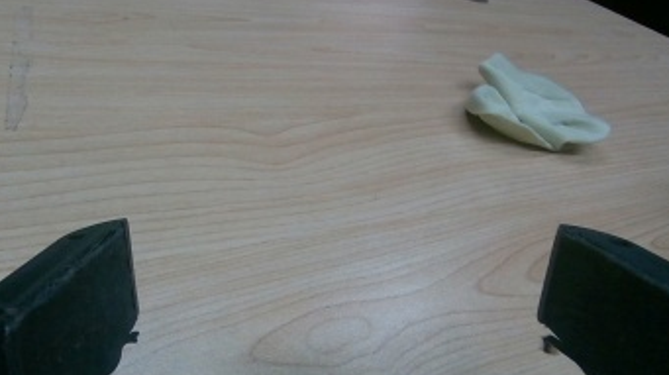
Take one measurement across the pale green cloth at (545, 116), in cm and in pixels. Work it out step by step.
True span ~ 7.5 cm
Endpoints: (485, 85), (593, 142)
Span in the image = sqrt((593 - 485)**2 + (142 - 85)**2) = 122 px
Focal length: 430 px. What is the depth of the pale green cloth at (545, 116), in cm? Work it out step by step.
Distance = focal length * true span / span in the image = 430 * 7.5 / 122 = 26.4 cm
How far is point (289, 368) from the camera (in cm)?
13.6
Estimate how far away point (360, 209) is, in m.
0.198
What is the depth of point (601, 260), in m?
0.076
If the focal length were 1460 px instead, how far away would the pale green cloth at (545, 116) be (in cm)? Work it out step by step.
Distance = focal length * true span / span in the image = 1460 * 7.5 / 122 = 89.8 cm
